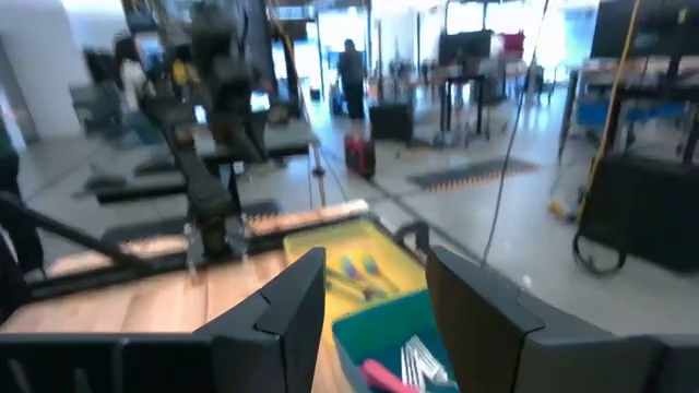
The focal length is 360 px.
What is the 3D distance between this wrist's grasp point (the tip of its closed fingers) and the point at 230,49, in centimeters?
47.8

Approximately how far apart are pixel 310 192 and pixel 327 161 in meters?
1.046

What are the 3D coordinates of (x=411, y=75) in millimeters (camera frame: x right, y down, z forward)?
(905, -1740, 4970)

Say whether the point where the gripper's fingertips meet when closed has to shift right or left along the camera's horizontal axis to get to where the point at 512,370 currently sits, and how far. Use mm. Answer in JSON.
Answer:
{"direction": "right", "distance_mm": 20}

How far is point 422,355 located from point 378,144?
14.836 feet

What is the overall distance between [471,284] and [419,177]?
143.13 inches

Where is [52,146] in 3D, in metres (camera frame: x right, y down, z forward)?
(-3.857, -0.696, 4.611)

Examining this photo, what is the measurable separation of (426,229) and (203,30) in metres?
0.574

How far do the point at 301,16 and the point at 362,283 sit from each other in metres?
4.959

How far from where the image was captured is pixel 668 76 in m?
2.190

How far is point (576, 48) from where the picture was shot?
4.041 meters

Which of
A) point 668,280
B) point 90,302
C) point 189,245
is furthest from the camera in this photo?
point 668,280

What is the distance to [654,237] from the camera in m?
1.938

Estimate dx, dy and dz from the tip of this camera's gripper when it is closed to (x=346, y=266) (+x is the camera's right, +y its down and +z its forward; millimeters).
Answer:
(-11, 113, 585)

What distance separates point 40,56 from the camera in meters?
4.409

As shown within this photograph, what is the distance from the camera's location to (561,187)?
10.336 ft

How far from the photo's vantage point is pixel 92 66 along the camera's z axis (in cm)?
460.8

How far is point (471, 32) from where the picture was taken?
359.0cm

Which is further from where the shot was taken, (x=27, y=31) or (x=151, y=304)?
(x=27, y=31)

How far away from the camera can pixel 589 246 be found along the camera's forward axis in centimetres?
218.6

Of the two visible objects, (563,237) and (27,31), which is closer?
(563,237)

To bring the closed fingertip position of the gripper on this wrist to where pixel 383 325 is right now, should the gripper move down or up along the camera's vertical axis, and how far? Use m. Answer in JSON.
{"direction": "down", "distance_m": 0.163}

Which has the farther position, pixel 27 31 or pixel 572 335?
pixel 27 31

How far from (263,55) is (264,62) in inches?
0.84

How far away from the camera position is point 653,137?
350.4 centimetres

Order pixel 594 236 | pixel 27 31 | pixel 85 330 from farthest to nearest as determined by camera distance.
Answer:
pixel 27 31
pixel 594 236
pixel 85 330

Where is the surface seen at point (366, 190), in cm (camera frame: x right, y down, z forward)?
(18.9, -8.9, 341.6)
